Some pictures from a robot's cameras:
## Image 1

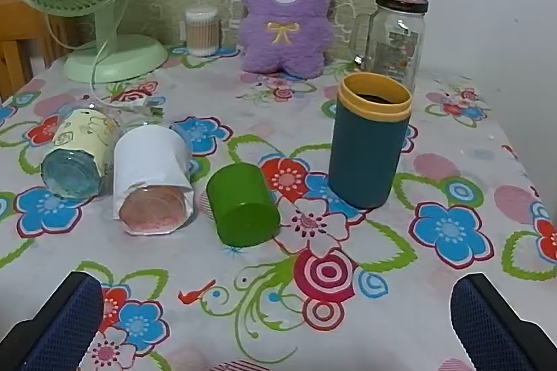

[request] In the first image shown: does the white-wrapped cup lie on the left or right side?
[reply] left
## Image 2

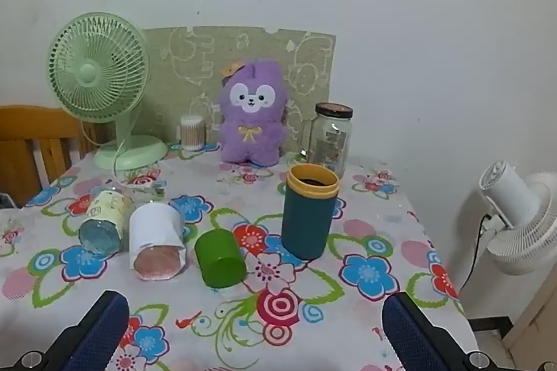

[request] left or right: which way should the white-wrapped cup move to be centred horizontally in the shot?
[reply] right
